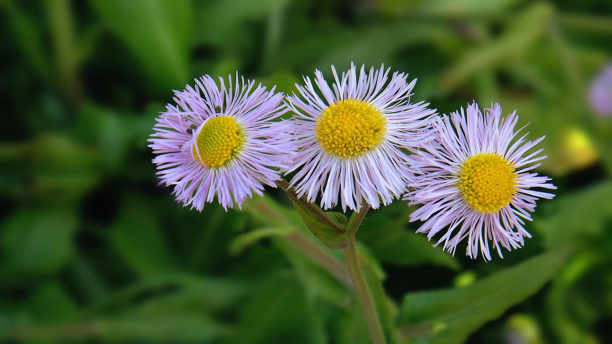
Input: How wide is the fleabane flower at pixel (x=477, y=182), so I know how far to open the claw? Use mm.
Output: ~21 mm
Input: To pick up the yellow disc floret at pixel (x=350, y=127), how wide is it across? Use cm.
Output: ~1.0 cm
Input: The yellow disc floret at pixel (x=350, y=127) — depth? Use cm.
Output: ~11.3 cm
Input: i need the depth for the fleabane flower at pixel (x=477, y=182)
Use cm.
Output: ~11.2 cm
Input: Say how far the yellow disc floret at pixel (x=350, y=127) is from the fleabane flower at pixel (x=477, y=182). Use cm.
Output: ~1.9 cm
